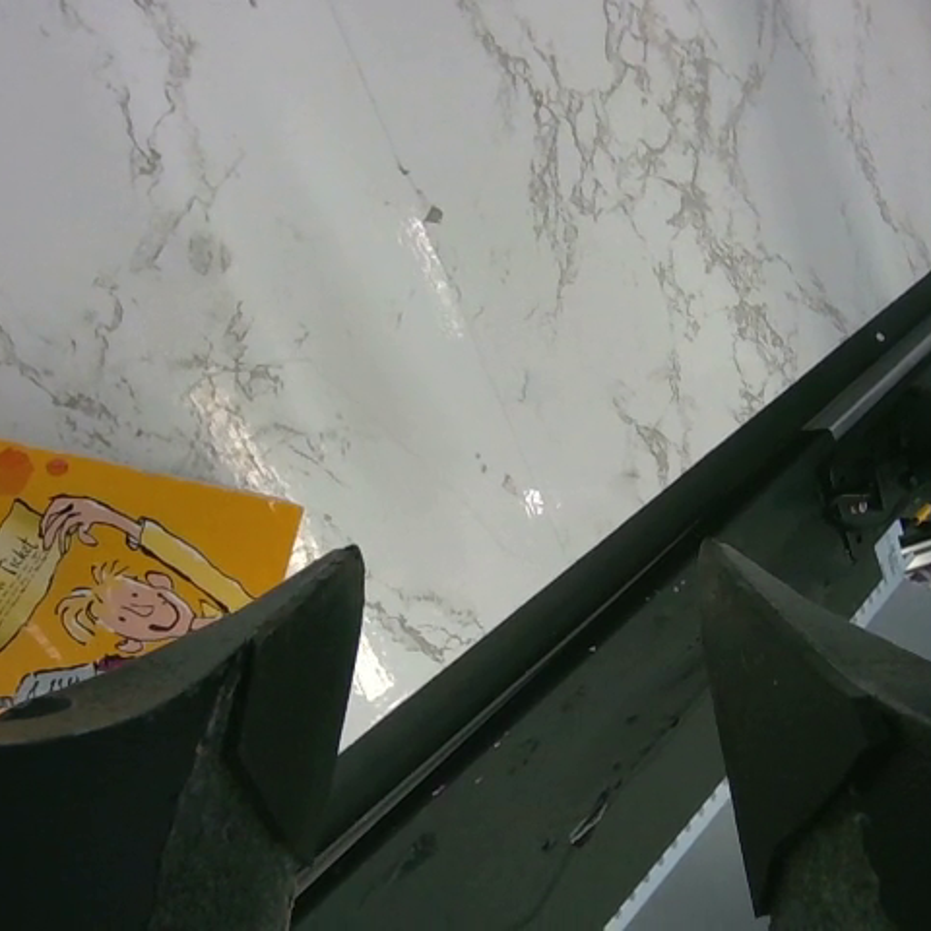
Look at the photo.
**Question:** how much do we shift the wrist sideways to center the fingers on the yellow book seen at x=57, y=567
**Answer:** Just about 12.1 cm to the left.

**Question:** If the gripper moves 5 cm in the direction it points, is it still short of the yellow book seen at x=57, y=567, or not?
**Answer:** nope

